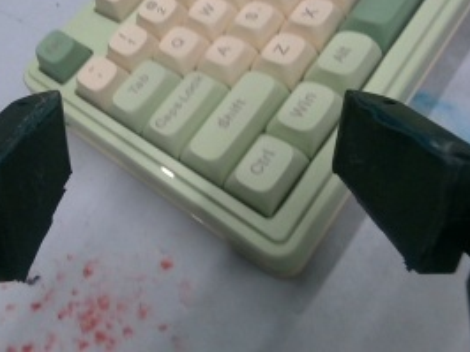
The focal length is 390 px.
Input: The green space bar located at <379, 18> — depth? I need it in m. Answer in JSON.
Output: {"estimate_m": 0.13}
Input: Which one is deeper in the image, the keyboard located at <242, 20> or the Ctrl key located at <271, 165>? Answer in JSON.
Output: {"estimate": "keyboard"}
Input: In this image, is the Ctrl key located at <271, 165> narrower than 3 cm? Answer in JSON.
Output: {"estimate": true}
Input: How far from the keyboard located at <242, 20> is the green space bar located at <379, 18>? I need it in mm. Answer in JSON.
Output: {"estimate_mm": 47}
